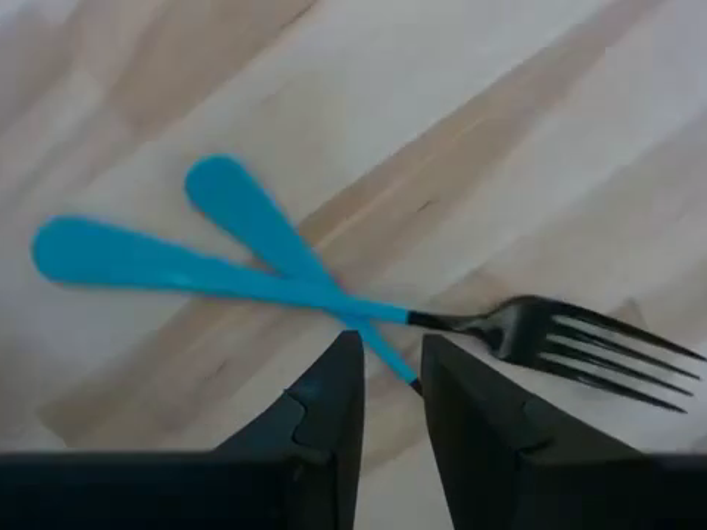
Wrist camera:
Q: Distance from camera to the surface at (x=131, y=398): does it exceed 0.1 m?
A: yep
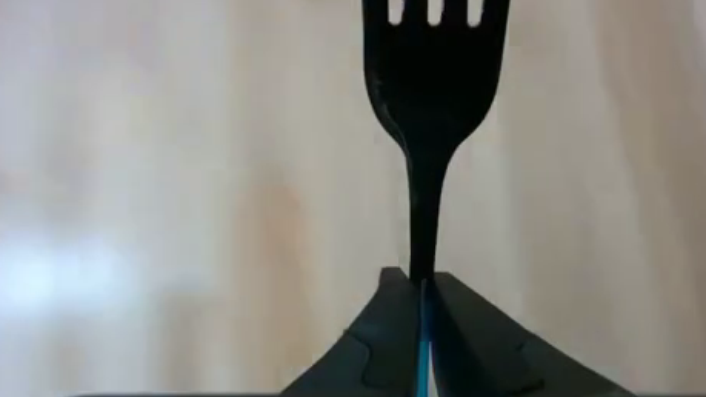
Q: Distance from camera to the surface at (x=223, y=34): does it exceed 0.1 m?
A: yep
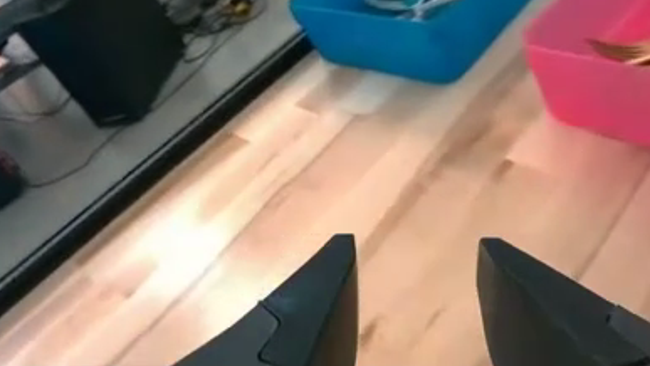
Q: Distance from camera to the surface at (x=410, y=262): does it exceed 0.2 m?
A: yep
